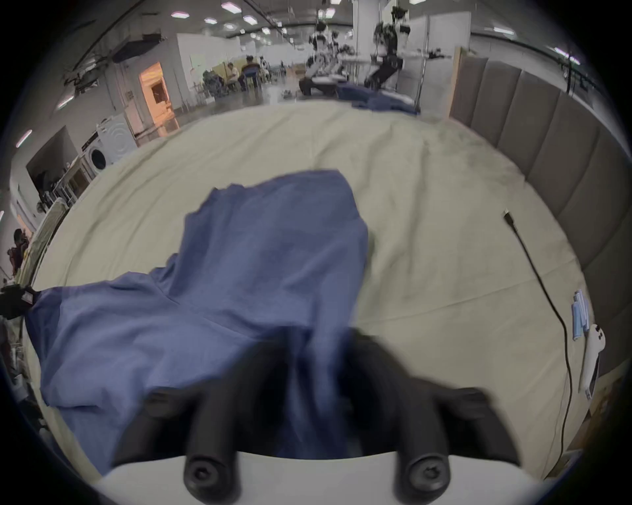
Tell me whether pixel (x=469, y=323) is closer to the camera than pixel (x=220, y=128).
Yes.
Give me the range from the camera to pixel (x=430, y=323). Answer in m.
0.125 m.
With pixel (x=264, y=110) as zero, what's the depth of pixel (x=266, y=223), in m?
-0.342 m.
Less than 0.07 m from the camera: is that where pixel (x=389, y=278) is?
No.
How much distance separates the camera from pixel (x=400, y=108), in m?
0.500 m.
